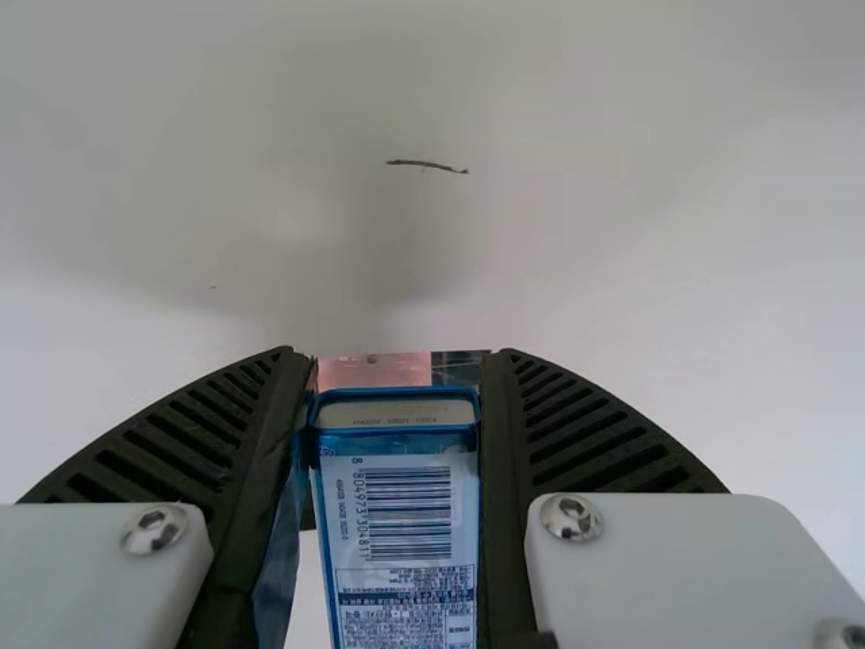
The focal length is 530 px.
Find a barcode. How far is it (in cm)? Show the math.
Position in the image: (410, 496)
Opposite edges: (368, 515), (450, 512)
Span in pixels = √((450 − 368)² + (515 − 512)²) = 82 px
True span ≈ 1.8 cm
Depth = focal length × true span / span in pixels = 530 × 1.8 / 82 = 11.6 cm
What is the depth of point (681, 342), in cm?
17.8
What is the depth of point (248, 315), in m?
0.152
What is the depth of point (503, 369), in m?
0.111
